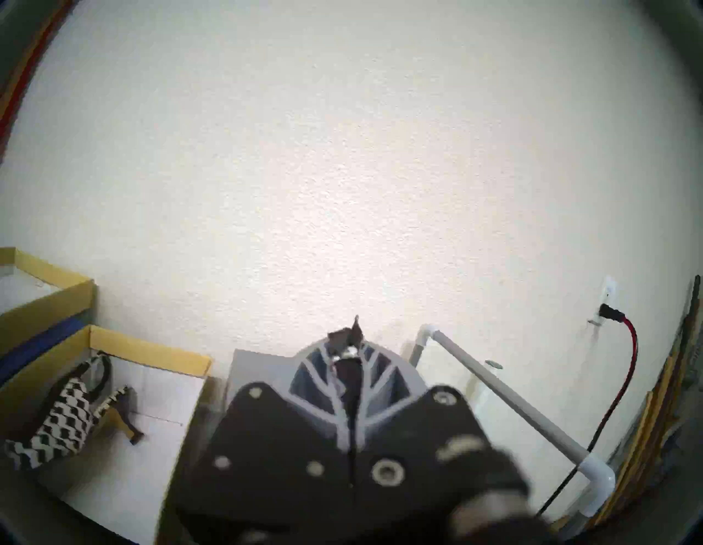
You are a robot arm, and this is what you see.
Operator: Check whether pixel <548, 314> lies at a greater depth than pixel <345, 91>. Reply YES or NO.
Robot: YES
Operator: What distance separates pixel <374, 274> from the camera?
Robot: 37.5 centimeters
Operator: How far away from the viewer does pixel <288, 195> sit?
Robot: 33.0 centimeters
